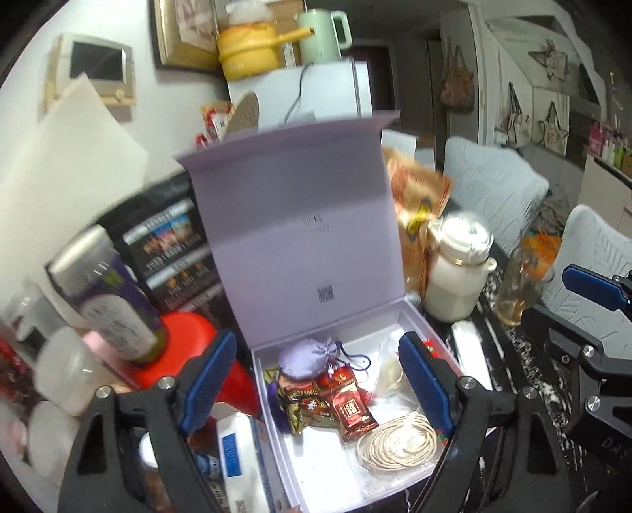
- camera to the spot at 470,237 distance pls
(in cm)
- roughly 25.8 centimeters
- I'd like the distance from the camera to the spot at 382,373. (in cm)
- roughly 28.9 centimeters
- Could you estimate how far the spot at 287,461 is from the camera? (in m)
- roughly 0.201 meters
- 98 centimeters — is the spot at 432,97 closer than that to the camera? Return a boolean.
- false
